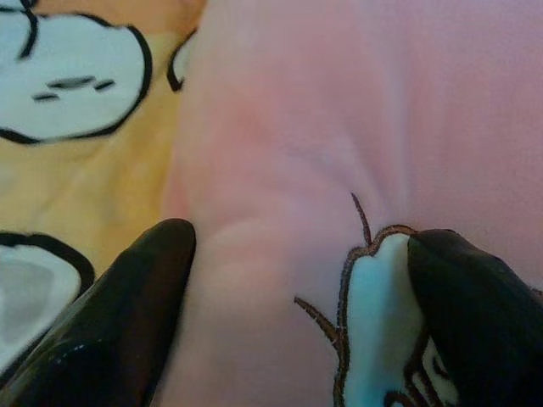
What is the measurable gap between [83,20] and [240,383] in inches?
9.97

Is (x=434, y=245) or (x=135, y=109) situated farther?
(x=135, y=109)

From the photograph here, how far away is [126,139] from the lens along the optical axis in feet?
0.553

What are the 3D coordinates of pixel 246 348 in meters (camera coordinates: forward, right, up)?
(0.074, -0.006, -0.031)

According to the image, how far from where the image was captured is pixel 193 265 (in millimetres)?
87

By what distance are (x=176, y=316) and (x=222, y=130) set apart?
0.053 meters

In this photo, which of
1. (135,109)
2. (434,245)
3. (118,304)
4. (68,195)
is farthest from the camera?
(135,109)

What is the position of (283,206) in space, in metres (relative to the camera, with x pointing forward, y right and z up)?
(0.089, 0.003, 0.000)

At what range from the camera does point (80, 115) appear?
0.172m

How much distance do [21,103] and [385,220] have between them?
0.186m

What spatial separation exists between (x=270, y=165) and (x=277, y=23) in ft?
0.156

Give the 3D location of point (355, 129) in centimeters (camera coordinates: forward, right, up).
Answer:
(9.7, 2.3, 2.2)

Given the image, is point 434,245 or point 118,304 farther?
point 434,245

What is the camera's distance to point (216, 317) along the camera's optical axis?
0.253 ft

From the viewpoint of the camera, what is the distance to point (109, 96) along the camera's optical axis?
0.605 feet

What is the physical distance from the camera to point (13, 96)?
0.174 m

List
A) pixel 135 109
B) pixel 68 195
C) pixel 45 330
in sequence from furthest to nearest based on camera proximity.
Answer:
pixel 135 109 > pixel 68 195 > pixel 45 330

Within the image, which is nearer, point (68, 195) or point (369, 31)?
point (369, 31)

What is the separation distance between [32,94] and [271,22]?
0.476 feet

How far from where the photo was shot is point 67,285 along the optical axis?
123 millimetres

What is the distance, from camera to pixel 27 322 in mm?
113

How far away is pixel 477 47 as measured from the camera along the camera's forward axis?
0.101 m

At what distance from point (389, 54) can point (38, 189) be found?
146 mm
